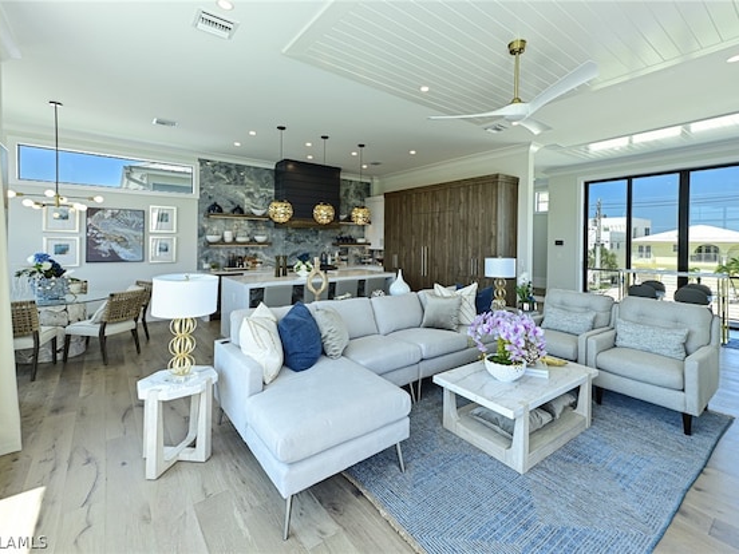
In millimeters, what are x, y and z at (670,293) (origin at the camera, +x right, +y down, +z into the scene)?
(5741, 320, 6680)

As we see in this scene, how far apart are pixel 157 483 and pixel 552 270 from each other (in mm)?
8124

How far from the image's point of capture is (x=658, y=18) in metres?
2.71

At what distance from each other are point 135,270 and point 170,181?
5.78ft

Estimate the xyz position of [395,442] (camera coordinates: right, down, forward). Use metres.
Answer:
(0.17, 1.05, 2.30)

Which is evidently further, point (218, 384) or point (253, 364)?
point (218, 384)

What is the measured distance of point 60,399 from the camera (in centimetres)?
346

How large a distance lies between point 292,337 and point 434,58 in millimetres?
2814

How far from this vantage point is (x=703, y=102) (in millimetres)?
4191

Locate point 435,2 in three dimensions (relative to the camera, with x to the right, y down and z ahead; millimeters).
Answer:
(479, -1971, 2586)

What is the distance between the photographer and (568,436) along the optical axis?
262 cm

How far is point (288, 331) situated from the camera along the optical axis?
276 centimetres

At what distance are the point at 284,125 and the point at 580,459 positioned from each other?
17.3ft

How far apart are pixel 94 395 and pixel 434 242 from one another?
5.53m

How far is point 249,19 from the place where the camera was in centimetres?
287

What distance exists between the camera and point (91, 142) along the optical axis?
6242mm

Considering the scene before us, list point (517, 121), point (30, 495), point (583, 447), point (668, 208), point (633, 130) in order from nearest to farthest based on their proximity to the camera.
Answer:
point (30, 495) → point (583, 447) → point (517, 121) → point (633, 130) → point (668, 208)

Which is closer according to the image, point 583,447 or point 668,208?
point 583,447

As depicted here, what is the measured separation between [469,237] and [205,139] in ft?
15.8

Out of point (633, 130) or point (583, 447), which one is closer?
point (583, 447)

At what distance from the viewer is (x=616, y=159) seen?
22.9ft

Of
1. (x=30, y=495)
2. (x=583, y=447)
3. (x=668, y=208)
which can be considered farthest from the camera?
(x=668, y=208)

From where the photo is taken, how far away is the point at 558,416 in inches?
109
